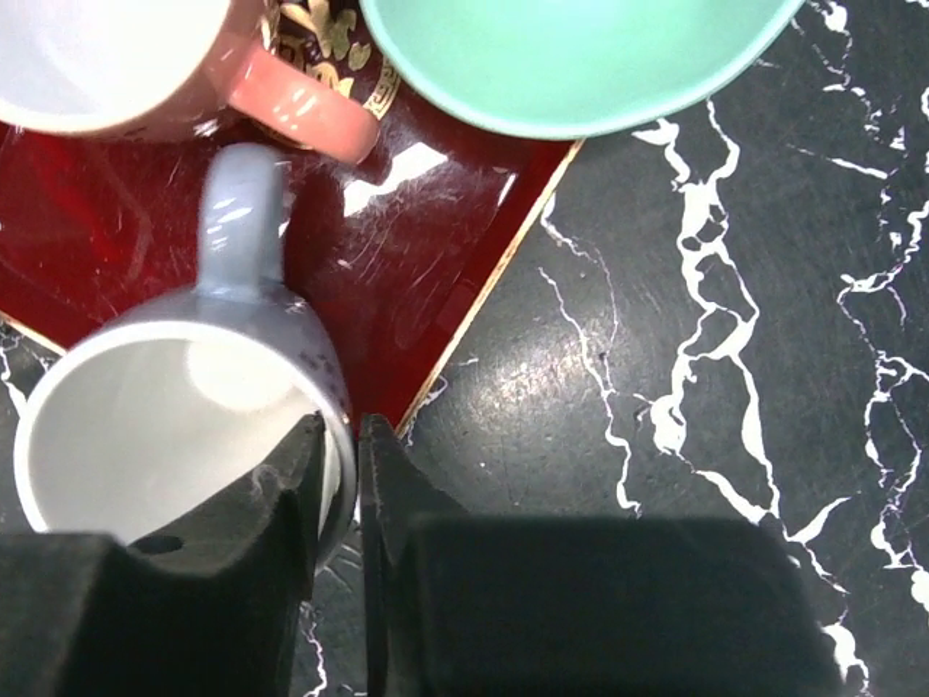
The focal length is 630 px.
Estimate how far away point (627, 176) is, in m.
0.197
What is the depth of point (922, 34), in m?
0.183
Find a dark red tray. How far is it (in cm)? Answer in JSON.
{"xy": [55, 217], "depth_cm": 20.8}
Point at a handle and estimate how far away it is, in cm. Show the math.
Pixel: (277, 95)
Edges: (241, 73), (372, 147)
Size in the image = √((372 − 241)² + (147 − 73)²) = 150 px
Real size ≈ 3.1 cm
Depth = focal length × real size / size in the image = 630 × 3.1 / 150 = 13.0 cm
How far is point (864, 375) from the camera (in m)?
0.205
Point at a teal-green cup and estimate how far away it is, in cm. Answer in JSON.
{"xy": [543, 68], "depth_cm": 16.3}
